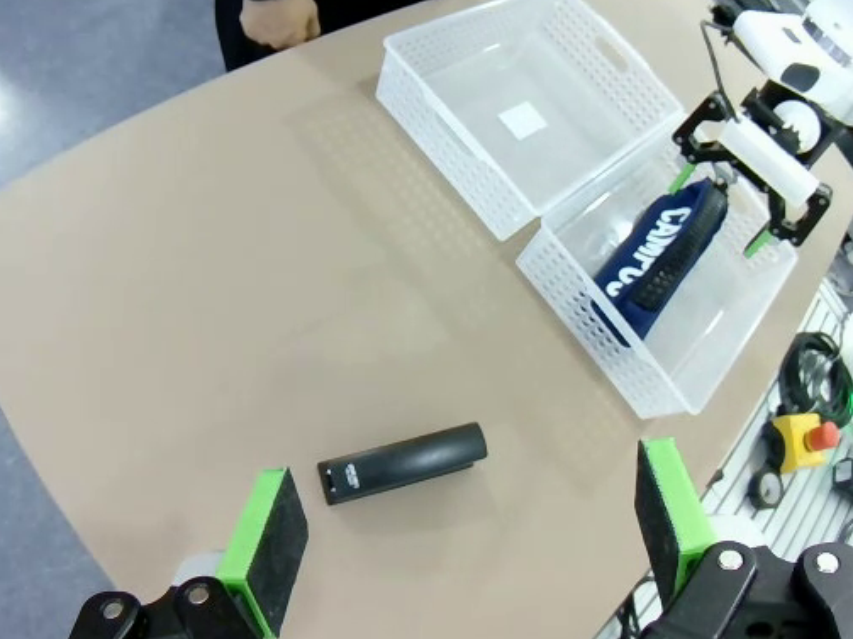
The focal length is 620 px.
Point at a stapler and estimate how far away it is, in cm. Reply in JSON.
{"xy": [401, 463], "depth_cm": 41.6}
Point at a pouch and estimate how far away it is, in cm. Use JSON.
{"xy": [662, 258], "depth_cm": 51.1}
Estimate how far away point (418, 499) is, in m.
0.452
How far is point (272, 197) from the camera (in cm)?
51.2
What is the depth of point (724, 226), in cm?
65.3
